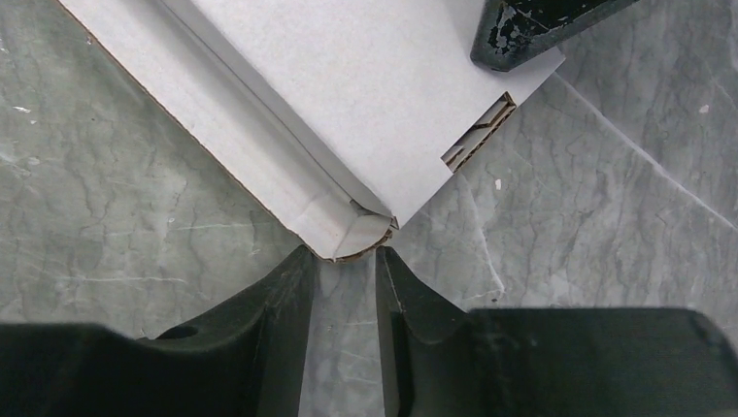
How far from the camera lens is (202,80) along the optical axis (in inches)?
4.71

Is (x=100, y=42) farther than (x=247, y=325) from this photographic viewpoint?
Yes

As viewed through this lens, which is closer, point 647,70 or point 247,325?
point 247,325

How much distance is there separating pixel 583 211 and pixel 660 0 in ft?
0.30

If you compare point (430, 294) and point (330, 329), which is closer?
point (430, 294)

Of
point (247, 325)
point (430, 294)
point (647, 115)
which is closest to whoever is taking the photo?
point (247, 325)

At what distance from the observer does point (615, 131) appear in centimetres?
18.1

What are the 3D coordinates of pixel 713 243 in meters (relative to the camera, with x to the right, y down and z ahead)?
(0.171, 0.018, 0.211)

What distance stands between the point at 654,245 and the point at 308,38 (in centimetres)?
18.7

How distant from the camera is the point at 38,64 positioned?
12.0 cm

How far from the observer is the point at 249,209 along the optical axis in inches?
5.72

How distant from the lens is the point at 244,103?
0.404 feet

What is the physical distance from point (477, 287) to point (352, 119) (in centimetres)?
9.7

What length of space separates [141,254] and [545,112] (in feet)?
0.52

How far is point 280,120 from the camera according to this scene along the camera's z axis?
0.397 ft

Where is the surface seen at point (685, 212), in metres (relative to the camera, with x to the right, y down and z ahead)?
(0.150, 0.002, 0.201)

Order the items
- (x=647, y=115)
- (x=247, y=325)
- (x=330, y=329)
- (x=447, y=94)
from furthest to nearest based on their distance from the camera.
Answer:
(x=647, y=115), (x=330, y=329), (x=447, y=94), (x=247, y=325)

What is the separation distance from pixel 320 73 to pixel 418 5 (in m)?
0.03

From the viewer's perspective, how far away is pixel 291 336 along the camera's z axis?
9.9cm

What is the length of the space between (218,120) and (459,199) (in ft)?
0.31

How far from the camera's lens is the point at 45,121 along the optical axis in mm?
123

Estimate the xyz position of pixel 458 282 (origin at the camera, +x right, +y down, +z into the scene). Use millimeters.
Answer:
(37, 31, 174)

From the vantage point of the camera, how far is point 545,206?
0.586ft
